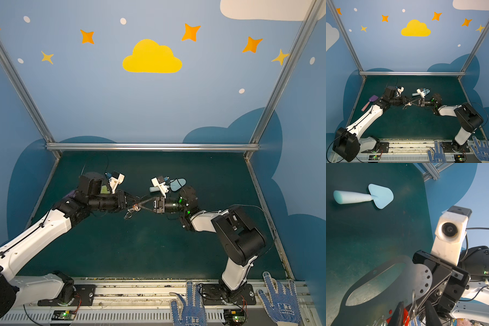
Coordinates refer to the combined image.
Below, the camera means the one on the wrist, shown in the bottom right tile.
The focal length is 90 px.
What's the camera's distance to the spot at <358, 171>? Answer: 30.7 centimeters or so.
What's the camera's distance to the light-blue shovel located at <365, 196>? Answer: 28.7 centimeters or so.
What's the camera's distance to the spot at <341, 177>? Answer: 26.8 centimeters or so.
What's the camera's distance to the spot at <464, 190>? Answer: 56.6 centimeters or so.
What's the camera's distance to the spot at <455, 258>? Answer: 13.7 centimeters or so.
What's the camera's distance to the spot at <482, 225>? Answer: 53.2 centimeters or so.
